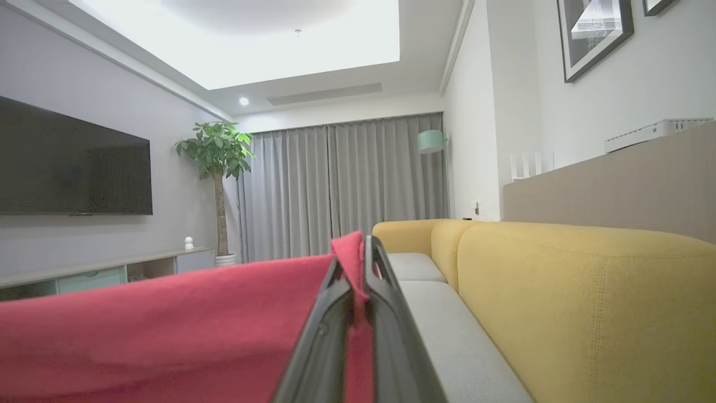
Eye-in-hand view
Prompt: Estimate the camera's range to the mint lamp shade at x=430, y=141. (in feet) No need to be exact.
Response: Depth: 10 ft.

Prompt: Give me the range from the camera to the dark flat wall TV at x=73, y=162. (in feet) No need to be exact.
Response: Somewhere near 6 ft.

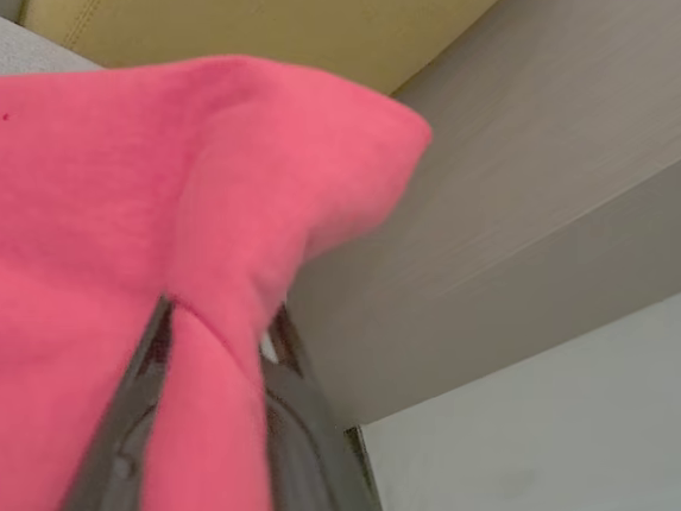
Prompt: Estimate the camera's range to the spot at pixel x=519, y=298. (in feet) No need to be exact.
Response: Depth: 2 ft.

